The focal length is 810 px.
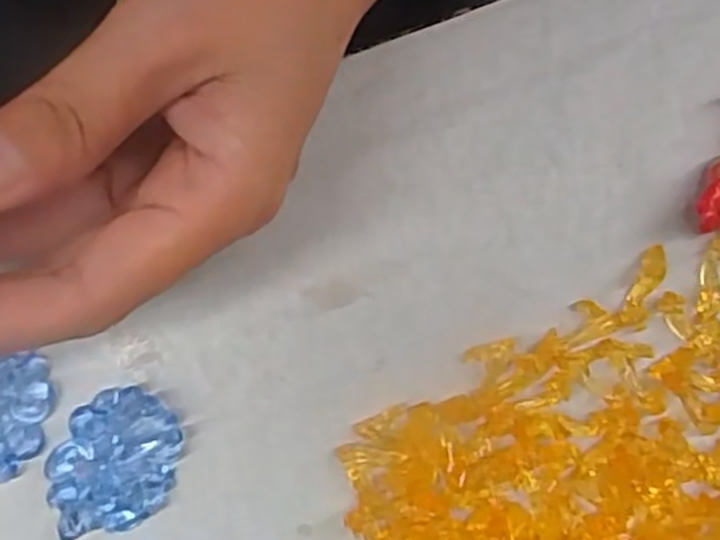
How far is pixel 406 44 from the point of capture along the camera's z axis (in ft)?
0.746

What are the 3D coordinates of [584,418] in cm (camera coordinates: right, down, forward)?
(6.0, 3.9, 21.3)

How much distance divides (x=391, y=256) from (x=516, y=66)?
2.55 inches

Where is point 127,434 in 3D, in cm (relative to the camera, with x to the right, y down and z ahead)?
(-5.9, 4.2, 21.8)

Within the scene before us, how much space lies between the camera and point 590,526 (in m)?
0.206

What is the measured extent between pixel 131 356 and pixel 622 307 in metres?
0.131

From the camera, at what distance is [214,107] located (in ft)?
0.556

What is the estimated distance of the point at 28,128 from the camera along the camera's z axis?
0.158 m

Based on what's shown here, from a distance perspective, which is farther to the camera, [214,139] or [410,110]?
[410,110]

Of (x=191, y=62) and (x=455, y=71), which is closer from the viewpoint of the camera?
(x=191, y=62)

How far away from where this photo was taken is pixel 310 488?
21.6 centimetres

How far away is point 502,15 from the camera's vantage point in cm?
22.7

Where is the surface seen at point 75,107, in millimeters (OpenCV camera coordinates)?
(-54, -31, 160)

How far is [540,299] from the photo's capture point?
217 mm

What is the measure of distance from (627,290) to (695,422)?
0.039m

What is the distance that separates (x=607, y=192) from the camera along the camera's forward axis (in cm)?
22.2

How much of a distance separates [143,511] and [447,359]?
8.6 cm

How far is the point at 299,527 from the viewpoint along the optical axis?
0.708ft

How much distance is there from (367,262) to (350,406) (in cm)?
3.8

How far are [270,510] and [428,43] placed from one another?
5.23 inches
